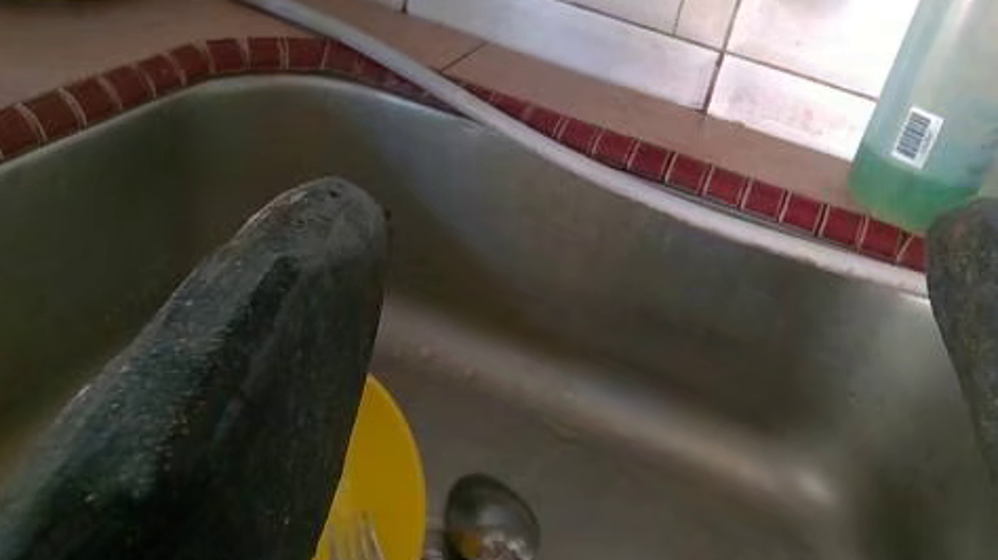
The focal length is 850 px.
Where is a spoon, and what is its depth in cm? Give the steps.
Location: (489, 523)
Edges: (448, 503), (535, 549)
Span in pixels = √((535 - 448)² + (549 - 503)²) = 98 px
True span ≈ 4.7 cm
Distance = focal length × true span / span in pixels = 850 × 4.7 / 98 = 40.8 cm
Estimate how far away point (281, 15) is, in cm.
45.5
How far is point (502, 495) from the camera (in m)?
0.402
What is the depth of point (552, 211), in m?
0.422
